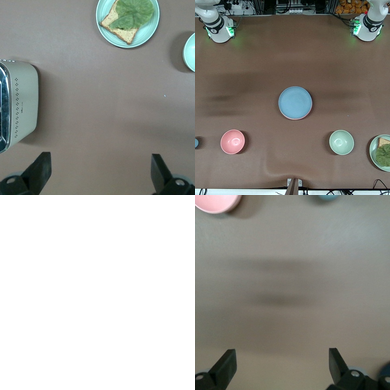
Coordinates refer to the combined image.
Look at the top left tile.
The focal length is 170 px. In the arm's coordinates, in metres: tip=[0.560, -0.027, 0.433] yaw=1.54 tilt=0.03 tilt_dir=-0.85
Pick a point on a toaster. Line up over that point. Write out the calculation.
Toaster: pixel (3, 105)
Going straight down, the gripper lands at: (112, 102)
Offset right in the picture ≈ -0.271 m
Offset up in the picture ≈ 0.020 m
Picture right, in the arm's axes = (cos(yaw), sin(yaw)) = (cos(1.54), sin(1.54)) = (0.031, 1.000)
Picture up, in the arm's axes = (-sin(yaw), cos(yaw)) = (-1.000, 0.031)
Move = offset right · picture right + offset up · picture up = -0.271 · (0.031, 1.000) + 0.020 · (-1.000, 0.031) = (-0.028, -0.270) m
Target = tip + move = (0.560, -0.027) + (-0.028, -0.270) = (0.532, -0.297) m
Length of the move = √((-0.028)² + (-0.270)²) = 0.271 m
Lined up to begin with (within 0.02 m)? 0.271 ≥ 0.02, so no
